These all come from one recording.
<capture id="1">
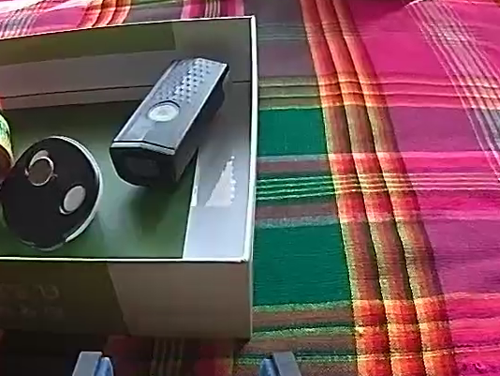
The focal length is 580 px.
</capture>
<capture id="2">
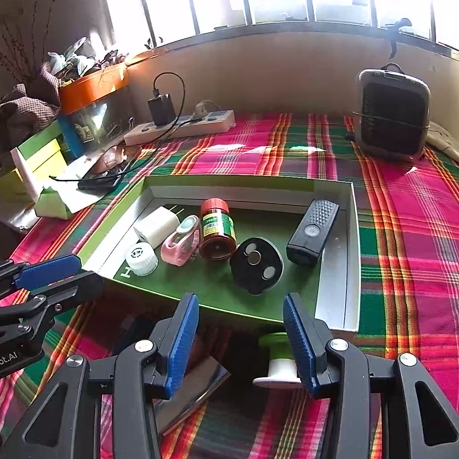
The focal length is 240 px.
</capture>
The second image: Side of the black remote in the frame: right.
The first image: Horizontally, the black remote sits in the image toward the left.
